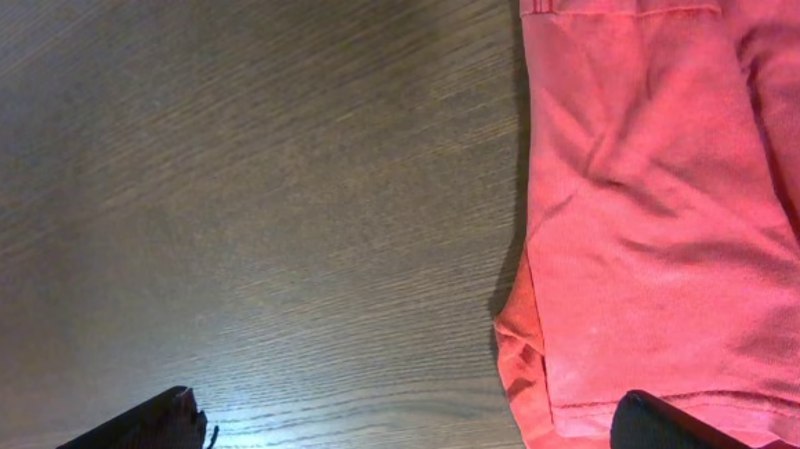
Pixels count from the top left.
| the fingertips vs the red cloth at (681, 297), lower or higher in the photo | Lower. |
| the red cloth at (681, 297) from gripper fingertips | 15 centimeters. |
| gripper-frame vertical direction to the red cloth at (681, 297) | Down. |
